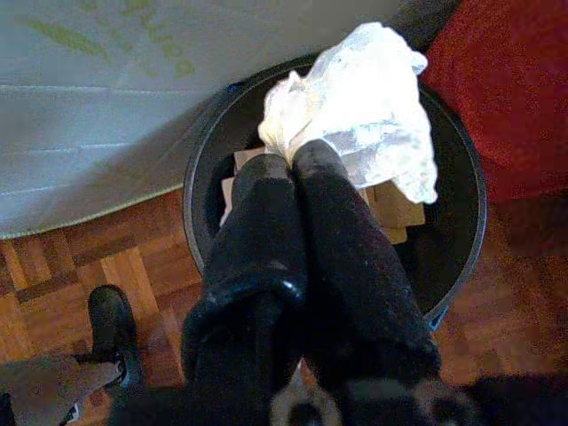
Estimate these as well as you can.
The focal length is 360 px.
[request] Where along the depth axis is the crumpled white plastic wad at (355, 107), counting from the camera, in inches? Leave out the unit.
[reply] 4.3
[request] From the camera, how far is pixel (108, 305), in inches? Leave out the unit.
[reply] 23.9
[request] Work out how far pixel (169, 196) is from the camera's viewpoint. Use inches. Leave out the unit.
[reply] 24.5
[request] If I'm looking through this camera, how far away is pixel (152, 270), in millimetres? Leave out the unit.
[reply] 618
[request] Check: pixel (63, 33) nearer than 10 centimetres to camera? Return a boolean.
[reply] False
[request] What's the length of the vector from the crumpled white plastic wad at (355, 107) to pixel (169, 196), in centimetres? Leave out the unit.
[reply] 55.8
